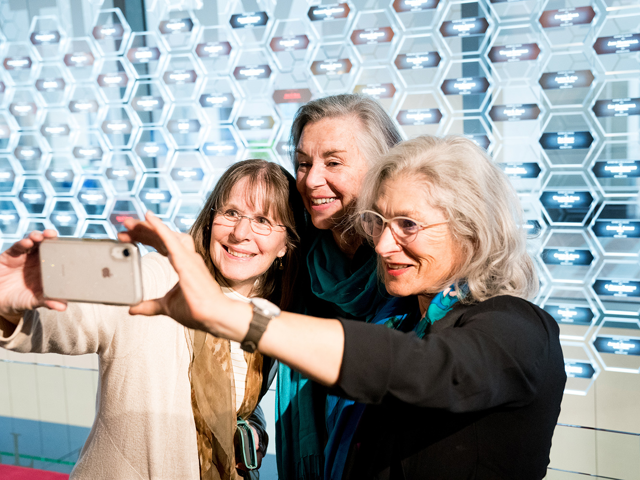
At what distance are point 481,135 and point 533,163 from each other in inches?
10.1

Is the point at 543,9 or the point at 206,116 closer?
the point at 543,9

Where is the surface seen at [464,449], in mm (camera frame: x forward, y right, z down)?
(839, 232, 335)

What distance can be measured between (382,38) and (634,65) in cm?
105

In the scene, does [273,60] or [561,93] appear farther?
[273,60]

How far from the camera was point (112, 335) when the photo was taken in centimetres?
113

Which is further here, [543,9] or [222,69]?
[222,69]

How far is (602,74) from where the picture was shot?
2146 millimetres

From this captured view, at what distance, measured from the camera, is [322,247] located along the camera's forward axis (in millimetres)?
1529

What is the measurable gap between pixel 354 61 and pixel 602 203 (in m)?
1.27

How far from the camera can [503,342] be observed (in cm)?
75

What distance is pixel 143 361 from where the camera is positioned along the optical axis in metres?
1.14

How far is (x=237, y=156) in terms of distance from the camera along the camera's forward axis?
280cm

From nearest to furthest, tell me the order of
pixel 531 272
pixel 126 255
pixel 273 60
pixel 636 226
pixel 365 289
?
pixel 126 255, pixel 531 272, pixel 365 289, pixel 636 226, pixel 273 60

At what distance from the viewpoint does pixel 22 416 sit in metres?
2.39

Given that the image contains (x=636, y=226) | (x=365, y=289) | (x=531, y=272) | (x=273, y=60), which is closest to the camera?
(x=531, y=272)

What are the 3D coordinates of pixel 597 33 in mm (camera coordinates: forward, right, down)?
(2120, 1120, -832)

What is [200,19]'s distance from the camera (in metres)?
2.75

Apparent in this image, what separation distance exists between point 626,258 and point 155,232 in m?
2.17

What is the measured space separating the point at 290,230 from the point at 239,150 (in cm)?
140

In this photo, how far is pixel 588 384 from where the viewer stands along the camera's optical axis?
2.33 m

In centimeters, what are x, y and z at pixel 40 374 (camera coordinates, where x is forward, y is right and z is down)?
(239, -128, 61)

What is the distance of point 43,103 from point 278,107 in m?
1.51
